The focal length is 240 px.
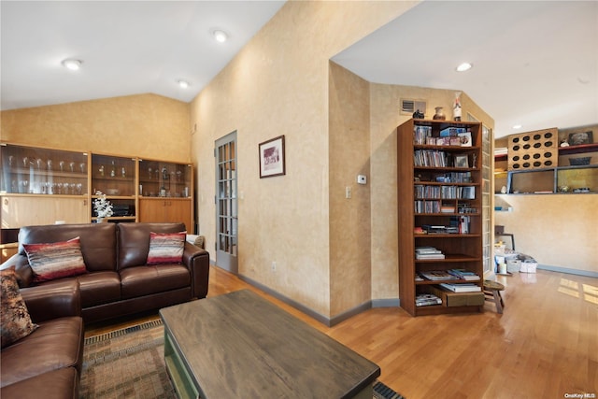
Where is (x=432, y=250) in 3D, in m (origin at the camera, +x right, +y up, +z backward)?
(1.48, -0.57, -2.68)

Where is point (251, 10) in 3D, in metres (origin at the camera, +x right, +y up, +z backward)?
(-0.57, 2.30, -2.93)

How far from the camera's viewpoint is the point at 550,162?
4.60m

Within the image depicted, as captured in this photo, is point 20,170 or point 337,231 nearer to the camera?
point 337,231

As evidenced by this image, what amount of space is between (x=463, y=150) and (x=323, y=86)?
6.00 feet

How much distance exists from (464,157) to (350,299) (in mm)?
2062

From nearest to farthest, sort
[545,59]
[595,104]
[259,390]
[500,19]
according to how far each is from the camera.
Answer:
1. [259,390]
2. [500,19]
3. [545,59]
4. [595,104]

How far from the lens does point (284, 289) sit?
2918 millimetres

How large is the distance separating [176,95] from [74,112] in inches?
71.5

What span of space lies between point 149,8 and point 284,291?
11.7ft

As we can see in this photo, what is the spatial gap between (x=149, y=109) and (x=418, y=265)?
5812 millimetres

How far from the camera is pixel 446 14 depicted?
5.93ft

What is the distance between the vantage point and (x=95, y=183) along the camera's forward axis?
4.35 metres

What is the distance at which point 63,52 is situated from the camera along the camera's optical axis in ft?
9.46

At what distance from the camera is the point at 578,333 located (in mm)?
2225

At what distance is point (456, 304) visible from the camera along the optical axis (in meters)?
2.56

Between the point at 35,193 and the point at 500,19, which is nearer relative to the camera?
the point at 500,19

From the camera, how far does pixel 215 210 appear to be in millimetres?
4578

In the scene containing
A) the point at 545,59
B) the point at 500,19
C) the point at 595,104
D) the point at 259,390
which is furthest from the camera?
the point at 595,104

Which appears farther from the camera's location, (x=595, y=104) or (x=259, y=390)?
(x=595, y=104)

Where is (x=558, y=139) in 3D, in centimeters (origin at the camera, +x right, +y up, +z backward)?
(509, 117, -473)

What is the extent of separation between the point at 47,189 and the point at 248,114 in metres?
3.51

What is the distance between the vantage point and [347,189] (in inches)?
101
